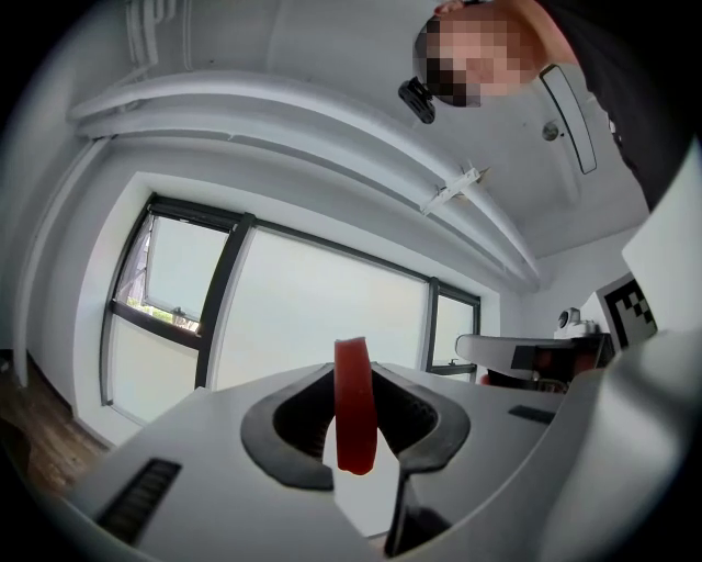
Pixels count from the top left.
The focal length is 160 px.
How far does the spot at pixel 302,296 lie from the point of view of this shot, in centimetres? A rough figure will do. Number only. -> 113
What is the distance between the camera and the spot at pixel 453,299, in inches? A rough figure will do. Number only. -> 66
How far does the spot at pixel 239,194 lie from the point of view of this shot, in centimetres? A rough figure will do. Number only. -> 81
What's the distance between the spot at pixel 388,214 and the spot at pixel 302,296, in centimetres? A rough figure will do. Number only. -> 85
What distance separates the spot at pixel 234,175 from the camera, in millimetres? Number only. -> 754
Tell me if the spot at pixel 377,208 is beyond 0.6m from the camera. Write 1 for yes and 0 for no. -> 1
